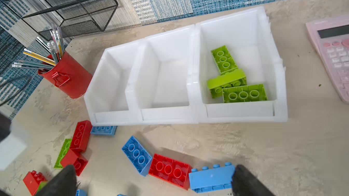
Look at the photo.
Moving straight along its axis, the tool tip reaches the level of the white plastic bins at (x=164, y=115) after one hundred eighty-nine millimetres.
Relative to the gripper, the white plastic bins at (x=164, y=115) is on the right.
